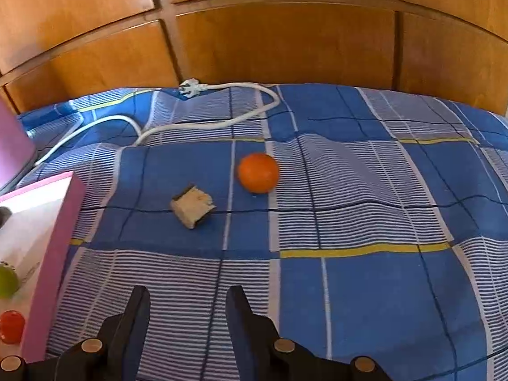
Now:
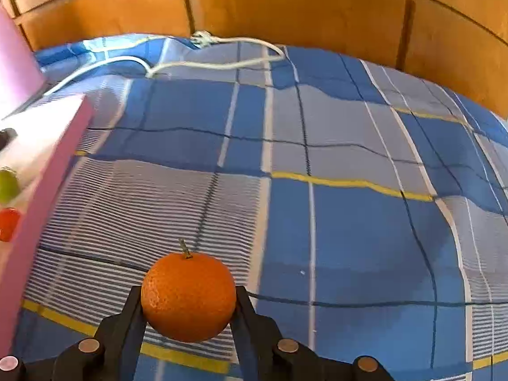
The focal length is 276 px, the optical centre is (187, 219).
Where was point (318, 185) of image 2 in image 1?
[331, 259]
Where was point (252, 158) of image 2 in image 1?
[259, 236]
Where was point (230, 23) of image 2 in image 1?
[218, 67]
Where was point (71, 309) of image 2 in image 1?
out of view
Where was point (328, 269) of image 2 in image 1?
[345, 358]
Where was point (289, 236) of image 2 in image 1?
[305, 328]
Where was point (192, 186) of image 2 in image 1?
[198, 278]
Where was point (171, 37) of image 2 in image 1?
[158, 89]
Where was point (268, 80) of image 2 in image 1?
[266, 132]
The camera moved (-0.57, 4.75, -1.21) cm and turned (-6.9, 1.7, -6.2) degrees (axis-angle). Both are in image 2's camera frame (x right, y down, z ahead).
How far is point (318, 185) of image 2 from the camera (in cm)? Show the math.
In image 1: (331, 259)
Lens distortion: too large to triangulate
Depth ≈ 20.7 cm
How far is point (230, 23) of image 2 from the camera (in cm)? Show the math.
In image 1: (218, 67)
Lens distortion: too large to triangulate
Depth ≈ 38.5 cm
